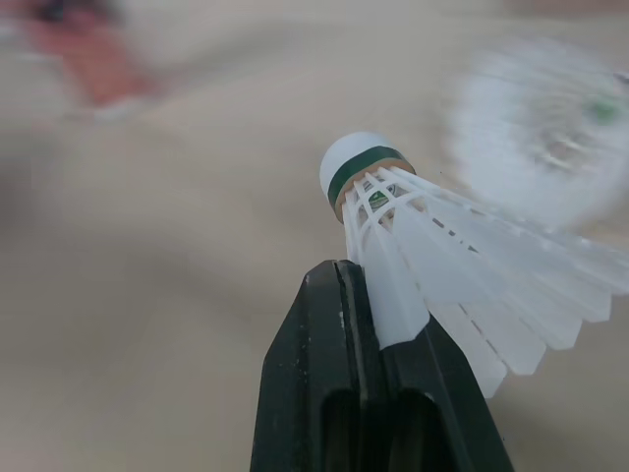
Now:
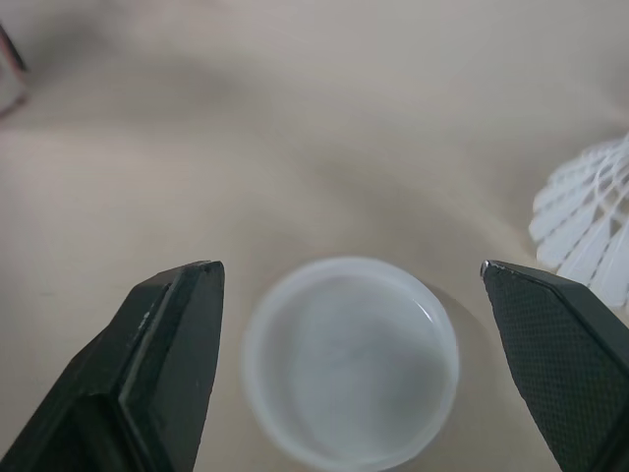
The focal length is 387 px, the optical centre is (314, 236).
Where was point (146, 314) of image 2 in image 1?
on the gripper
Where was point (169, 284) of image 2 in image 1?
on the gripper
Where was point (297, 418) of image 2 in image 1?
out of view
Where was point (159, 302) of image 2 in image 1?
on the gripper
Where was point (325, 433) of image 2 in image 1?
out of view
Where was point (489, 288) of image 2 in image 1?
on the gripper
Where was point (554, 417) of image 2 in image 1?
on the gripper
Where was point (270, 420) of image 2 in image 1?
out of view
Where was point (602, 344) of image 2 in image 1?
on the gripper
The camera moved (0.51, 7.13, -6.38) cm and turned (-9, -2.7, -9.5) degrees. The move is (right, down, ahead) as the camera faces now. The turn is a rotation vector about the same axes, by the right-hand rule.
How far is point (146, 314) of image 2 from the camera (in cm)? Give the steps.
Match in image 1: it moves with the camera, so can't triangulate
Estimated depth ≈ 6.5 cm
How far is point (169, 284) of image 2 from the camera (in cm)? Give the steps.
Match in image 1: it moves with the camera, so can't triangulate
Estimated depth ≈ 7.3 cm
